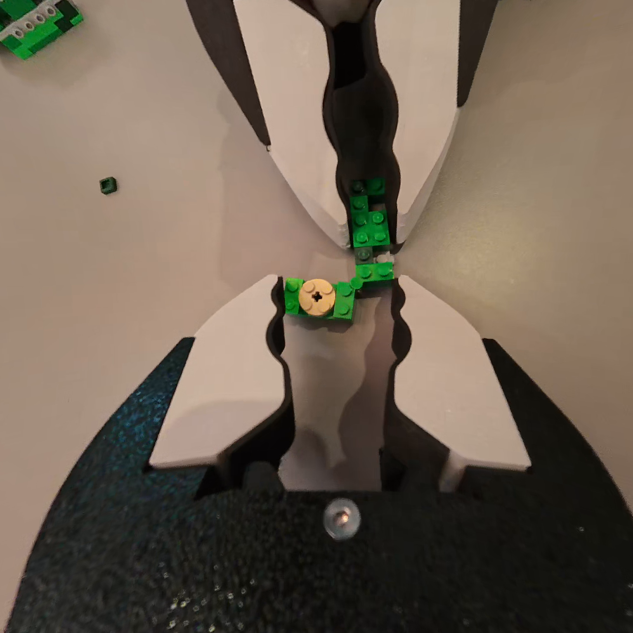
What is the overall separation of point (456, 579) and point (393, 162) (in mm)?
121

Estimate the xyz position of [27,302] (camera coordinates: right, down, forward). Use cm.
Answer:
(-15.9, -0.9, 18.7)

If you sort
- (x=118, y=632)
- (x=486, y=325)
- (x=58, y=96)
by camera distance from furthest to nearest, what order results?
(x=58, y=96)
(x=486, y=325)
(x=118, y=632)

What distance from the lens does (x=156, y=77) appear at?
0.191 m

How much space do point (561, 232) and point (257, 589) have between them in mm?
168

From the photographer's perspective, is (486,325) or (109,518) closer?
(109,518)

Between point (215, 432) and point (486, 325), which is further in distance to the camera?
point (486, 325)

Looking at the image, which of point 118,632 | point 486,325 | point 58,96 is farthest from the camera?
point 58,96

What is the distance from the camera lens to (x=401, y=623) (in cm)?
4.1

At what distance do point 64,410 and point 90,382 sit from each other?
0.019 metres

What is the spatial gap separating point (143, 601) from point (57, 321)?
0.183 metres

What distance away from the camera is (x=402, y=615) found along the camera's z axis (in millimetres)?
42

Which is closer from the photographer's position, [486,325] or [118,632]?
[118,632]

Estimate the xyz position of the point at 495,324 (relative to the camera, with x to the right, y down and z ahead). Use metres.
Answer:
(0.082, 0.003, 0.135)

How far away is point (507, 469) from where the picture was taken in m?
0.060

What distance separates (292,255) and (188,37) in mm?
159

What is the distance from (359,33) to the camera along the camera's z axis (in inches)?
5.32

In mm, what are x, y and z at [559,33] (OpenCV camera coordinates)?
(126, -146, 143)

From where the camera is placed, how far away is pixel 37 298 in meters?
0.186

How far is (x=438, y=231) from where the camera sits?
14.5 centimetres

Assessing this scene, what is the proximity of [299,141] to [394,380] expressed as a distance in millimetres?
91

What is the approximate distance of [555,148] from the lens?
0.452ft

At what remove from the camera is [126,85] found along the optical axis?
19.5 cm
